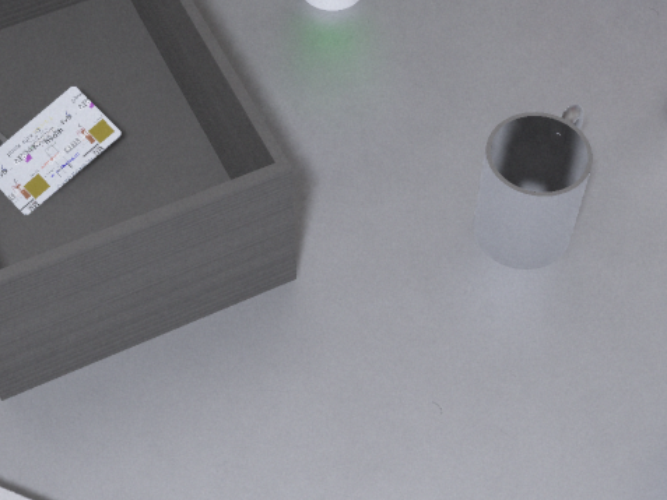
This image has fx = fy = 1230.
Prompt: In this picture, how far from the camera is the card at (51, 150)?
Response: about 0.842 meters

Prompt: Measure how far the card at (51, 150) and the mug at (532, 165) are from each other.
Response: about 0.325 meters

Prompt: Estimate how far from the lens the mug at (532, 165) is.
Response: about 0.815 meters

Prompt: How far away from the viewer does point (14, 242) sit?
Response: about 0.815 meters

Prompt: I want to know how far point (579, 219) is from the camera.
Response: about 0.829 meters

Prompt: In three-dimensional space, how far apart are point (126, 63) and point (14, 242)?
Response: about 0.168 meters

